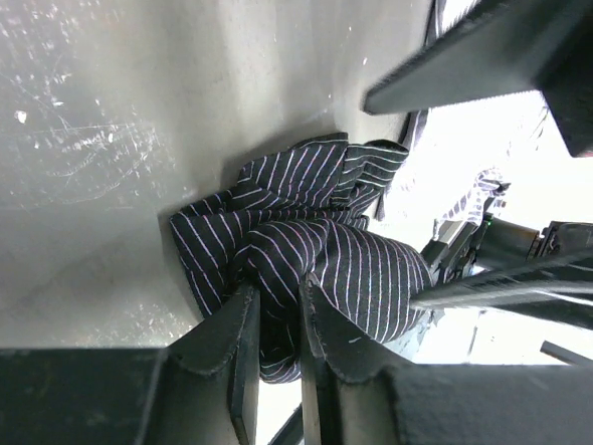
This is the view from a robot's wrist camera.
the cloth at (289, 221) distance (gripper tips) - 2.4 centimeters
